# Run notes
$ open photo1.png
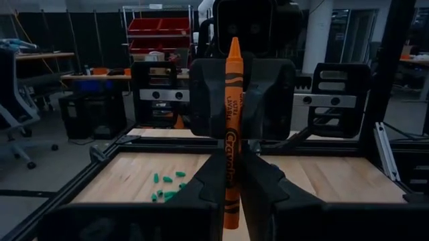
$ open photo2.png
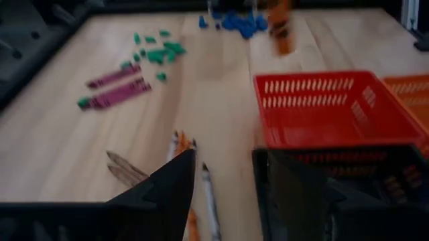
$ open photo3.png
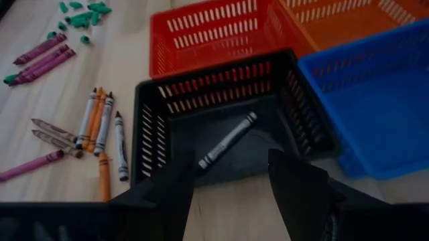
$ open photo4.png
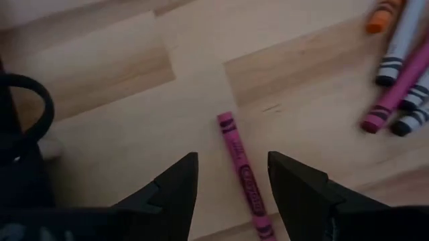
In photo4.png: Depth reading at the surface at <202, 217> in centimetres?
12.9
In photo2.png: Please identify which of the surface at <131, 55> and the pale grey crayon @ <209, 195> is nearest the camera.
pale grey crayon @ <209, 195>
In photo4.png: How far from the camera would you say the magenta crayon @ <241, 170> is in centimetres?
12.4
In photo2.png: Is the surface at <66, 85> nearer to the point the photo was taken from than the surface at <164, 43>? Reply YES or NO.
YES
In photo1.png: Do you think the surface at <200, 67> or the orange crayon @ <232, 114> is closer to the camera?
orange crayon @ <232, 114>
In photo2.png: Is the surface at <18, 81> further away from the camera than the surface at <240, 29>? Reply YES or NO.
NO
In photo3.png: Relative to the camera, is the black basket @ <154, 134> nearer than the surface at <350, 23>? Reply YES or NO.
YES
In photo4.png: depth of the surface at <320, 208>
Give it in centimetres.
6.3
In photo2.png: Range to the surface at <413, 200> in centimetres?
19.9
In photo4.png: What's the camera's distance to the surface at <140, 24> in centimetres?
13.3
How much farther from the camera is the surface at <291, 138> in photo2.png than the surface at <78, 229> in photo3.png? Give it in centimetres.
24.6
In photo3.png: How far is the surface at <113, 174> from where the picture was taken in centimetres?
23.0
